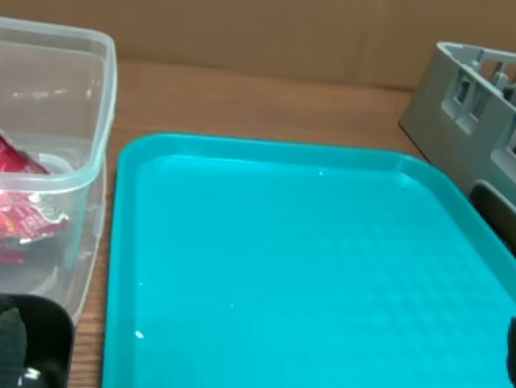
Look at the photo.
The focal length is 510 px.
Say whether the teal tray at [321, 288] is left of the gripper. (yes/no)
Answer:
No.
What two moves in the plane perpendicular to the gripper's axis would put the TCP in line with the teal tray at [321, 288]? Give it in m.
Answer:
0.035 m to the right; 0.164 m down.
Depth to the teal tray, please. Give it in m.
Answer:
About 0.341 m.
